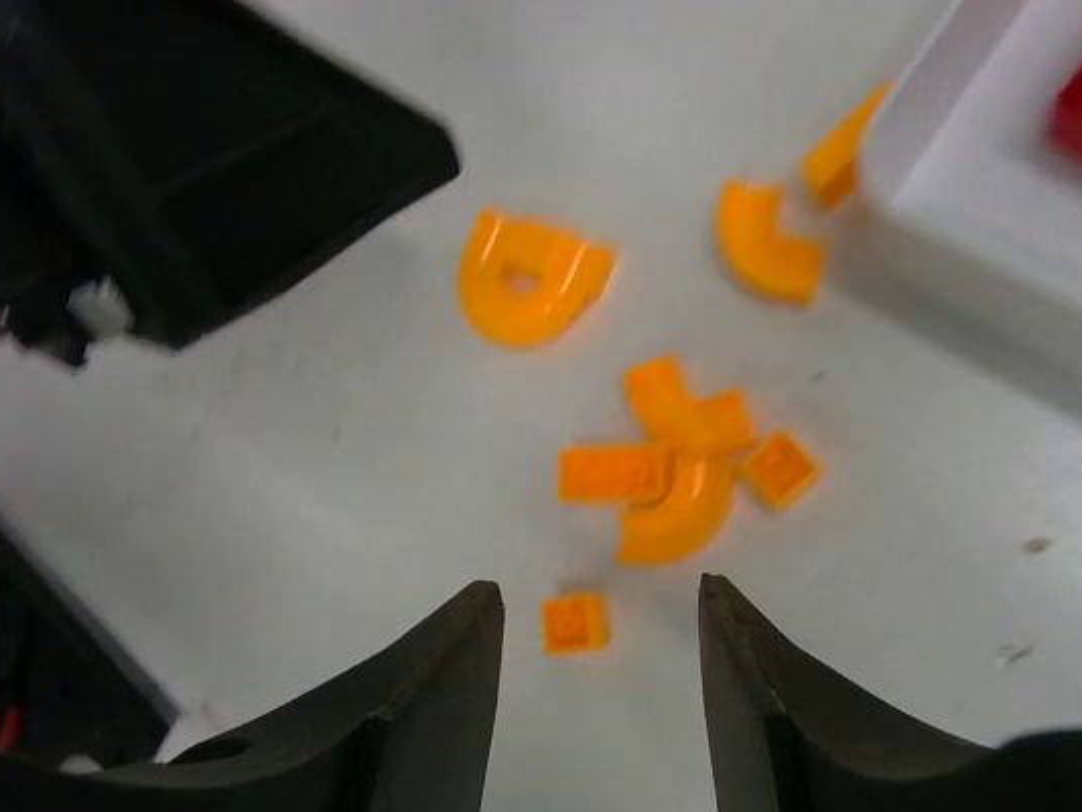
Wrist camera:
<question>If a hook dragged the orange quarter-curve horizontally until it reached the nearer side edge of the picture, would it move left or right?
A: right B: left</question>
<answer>A</answer>
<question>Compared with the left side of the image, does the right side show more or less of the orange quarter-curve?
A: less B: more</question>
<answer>B</answer>
